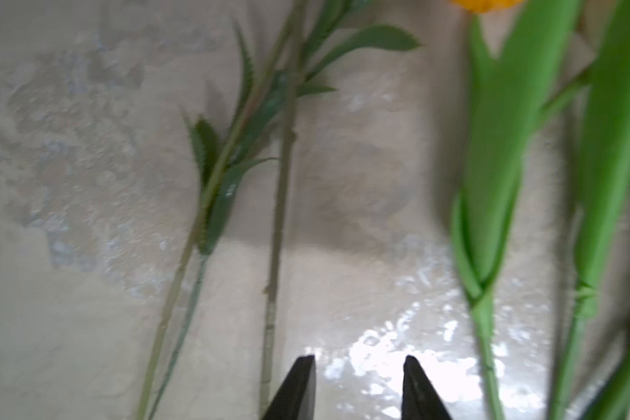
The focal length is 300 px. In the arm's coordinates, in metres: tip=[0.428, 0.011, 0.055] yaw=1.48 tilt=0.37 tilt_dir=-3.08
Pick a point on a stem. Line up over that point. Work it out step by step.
Stem: at (493, 392)
Where the gripper would land: (358, 315)
Gap right in the picture ~ 0.059 m
Gap up in the picture ~ -0.031 m
Picture right, in the arm's axes = (cos(yaw), sin(yaw)) = (cos(1.48), sin(1.48)) = (0.091, 0.996)
Picture up, in the arm's axes = (-sin(yaw), cos(yaw)) = (-0.996, 0.091)
Move = gap right * picture right + gap up * picture up = 0.059 * (0.091, 0.996) + (-0.031) * (-0.996, 0.091) = (0.036, 0.056) m
New position = tip + move = (0.428, 0.011) + (0.036, 0.056) = (0.464, 0.067) m
Distance to move = sqrt(0.036**2 + 0.056**2) = 0.067 m
Lined up before the move (within 0.02 m)? 0.067 >= 0.02, so no
